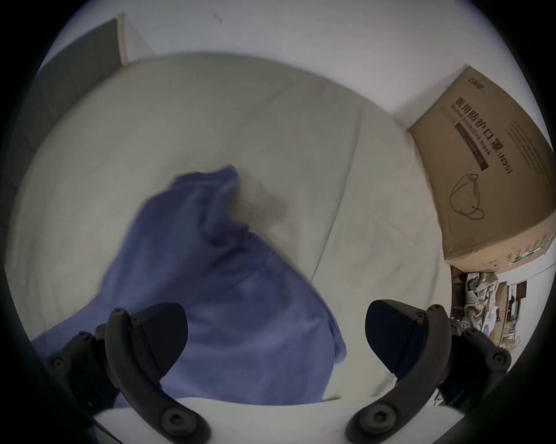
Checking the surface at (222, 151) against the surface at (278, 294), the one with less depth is the surface at (278, 294).
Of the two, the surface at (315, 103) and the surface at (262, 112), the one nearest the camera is the surface at (262, 112).
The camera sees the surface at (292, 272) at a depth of 164 millimetres.
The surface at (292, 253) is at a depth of 172 millimetres.
